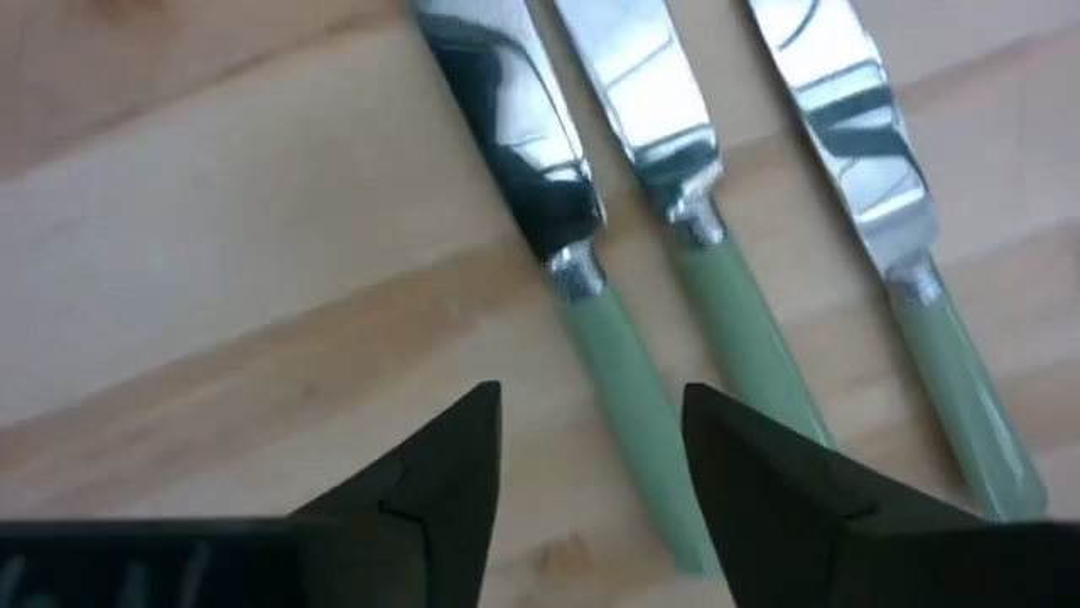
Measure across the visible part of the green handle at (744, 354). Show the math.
Real size ≈ 1.6 cm
Edges: (721, 366), (782, 336)
Size in pixels = √((782 - 721)² + (366 - 336)²) = 68 px
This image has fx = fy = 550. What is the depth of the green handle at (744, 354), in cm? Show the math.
Depth = focal length · real size / size in pixels = 550 · 1.6 / 68 = 12.9 cm
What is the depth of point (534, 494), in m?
0.148
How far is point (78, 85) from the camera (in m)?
0.094
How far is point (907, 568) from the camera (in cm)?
5.0
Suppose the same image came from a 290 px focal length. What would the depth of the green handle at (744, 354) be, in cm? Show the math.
Depth = focal length · real size / size in pixels = 290 · 1.6 / 68 = 6.8 cm
